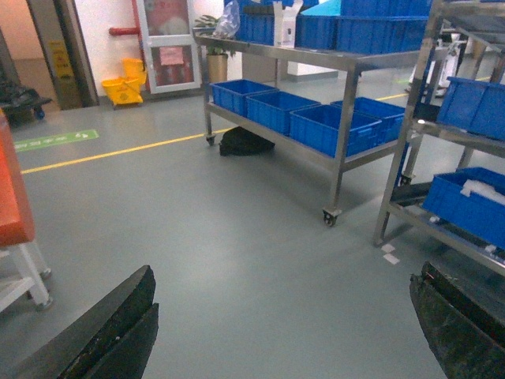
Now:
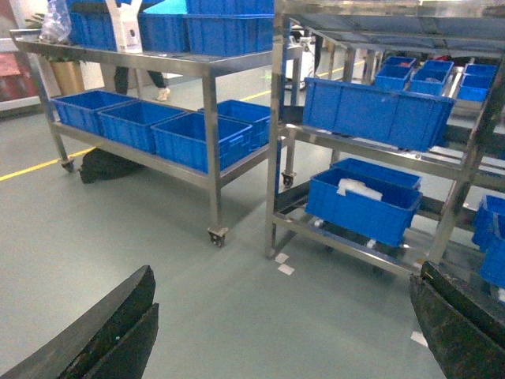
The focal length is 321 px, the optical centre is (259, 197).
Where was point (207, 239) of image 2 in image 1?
[320, 218]
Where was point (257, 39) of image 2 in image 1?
[403, 40]
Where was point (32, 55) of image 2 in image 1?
[204, 48]
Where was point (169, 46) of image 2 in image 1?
[317, 43]
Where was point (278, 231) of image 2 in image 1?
[389, 223]
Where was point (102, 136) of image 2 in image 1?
[245, 117]
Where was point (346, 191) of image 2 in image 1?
[471, 192]
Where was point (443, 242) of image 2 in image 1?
out of view
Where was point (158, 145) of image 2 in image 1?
[293, 129]
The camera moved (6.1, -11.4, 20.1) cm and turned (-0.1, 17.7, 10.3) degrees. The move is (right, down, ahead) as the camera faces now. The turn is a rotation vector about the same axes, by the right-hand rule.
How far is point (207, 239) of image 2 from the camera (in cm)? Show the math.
Match in image 1: (320, 218)
Lens distortion: small
With the camera's turn undone = (320, 218) rotated by (0.1, -17.7, -10.3) degrees = (223, 215)
Shift in y = 215 − 239 = -24 px
Pixels from centre = 215 − 197 = 18 px
Depth = (focal length × move down − pixels from centre × move ahead) ÷ shift = (321 × (-11.4) − 18 × 20.1) ÷ (-24) = (-3659.4 − 361.8) ÷ (-24) = -4021.2 ÷ (-24) = 167.5 cm
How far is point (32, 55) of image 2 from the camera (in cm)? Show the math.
Match in image 1: (204, 48)
Lens distortion: small
With the camera's turn undone = (204, 48) rotated by (0.1, -17.7, -10.3) degrees = (62, 52)
Shift in x = 62 − 32 = 30 px
Pixels from centre = 62 − 259 = -197 px
Depth = (focal length × move right − pixels from centre × move ahead) ÷ shift = (321 × 6.1 − (-197) × 20.1) ÷ 30 = (1958.1 − (-3959.7)) ÷ 30 = 5917.8 ÷ 30 = 197.3 cm
